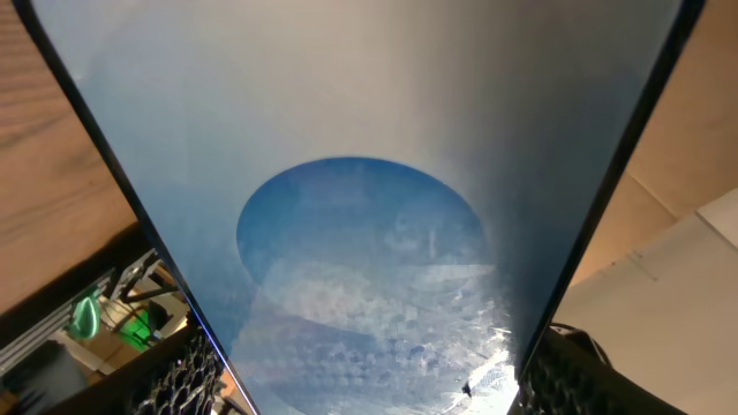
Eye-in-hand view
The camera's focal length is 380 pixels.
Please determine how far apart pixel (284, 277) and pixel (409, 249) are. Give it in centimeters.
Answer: 2.5
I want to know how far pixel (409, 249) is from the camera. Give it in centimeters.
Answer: 6.7
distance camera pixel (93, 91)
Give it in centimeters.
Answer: 5.5
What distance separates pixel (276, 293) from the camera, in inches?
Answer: 2.9
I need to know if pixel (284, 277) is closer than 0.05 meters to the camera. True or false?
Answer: false
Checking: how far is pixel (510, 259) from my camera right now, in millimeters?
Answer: 65
